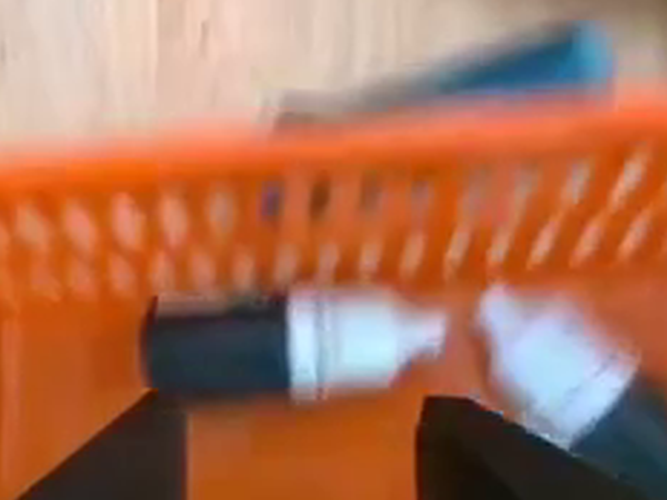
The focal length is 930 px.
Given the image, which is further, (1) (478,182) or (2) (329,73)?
(2) (329,73)

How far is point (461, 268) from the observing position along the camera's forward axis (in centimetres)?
16.1

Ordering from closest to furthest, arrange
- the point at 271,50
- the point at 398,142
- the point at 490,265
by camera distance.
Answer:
the point at 398,142 < the point at 490,265 < the point at 271,50

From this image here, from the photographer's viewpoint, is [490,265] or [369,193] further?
[490,265]

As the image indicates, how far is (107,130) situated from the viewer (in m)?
0.179

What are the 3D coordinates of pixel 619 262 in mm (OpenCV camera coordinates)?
(47, 2, 165)

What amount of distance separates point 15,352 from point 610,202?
4.15 inches

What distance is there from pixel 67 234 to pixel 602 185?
0.076m

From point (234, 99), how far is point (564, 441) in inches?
3.36

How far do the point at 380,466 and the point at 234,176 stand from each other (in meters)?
0.066

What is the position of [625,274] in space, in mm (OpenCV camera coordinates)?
(49, 4, 169)

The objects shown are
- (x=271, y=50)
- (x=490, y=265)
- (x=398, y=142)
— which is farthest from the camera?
(x=271, y=50)

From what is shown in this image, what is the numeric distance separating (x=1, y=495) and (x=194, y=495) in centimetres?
3.6

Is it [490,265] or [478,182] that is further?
[490,265]

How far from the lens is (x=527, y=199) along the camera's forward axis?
0.448 feet

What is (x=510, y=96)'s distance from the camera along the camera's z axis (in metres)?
0.162

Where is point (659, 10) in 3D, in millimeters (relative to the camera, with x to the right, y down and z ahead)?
(59, -44, 181)

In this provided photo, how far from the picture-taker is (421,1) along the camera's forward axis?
18.3 cm

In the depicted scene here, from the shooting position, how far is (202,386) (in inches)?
5.98

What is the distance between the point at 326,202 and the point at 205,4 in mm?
71

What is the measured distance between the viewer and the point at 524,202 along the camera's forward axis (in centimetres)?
13.8

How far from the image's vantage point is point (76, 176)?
120mm

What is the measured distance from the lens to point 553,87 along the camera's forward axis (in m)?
0.163
